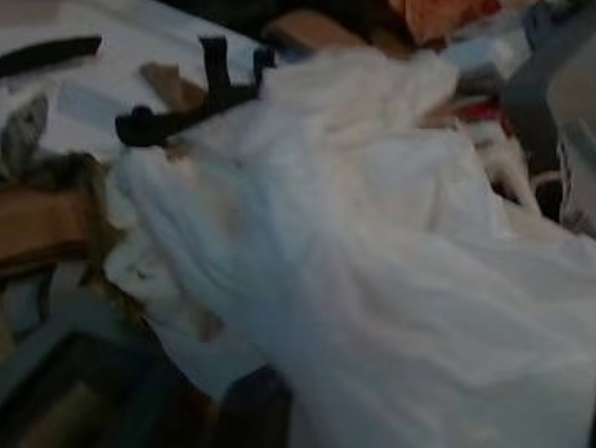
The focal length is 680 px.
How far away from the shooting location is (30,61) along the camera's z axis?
26.3cm

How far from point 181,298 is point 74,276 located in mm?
99

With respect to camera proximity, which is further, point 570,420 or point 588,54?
point 588,54

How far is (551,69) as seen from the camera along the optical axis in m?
0.245

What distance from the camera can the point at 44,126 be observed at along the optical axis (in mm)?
255

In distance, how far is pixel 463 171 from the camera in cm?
11.6

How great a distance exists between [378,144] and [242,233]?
0.098ft

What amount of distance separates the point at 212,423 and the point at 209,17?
0.254 meters

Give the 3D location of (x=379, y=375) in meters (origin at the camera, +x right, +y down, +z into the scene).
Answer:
(0.010, 0.019, 0.083)

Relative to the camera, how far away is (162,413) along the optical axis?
162 millimetres

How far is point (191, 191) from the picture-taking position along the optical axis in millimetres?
112

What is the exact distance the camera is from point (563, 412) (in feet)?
0.261

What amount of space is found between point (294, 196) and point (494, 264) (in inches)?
1.20

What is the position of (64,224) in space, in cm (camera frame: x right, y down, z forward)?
(-6.9, 0.1, 21.2)

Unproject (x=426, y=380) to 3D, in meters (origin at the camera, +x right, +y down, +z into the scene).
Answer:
(0.016, 0.019, 0.081)

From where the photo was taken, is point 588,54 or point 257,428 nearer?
point 257,428

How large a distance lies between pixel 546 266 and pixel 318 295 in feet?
0.115

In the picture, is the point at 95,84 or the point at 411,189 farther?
the point at 95,84

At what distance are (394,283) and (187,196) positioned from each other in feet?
0.129

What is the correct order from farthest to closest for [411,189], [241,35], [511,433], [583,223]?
[241,35]
[583,223]
[411,189]
[511,433]

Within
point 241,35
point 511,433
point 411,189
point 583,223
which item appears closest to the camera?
point 511,433

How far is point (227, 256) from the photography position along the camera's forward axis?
0.342 feet

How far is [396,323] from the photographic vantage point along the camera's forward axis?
0.086 metres
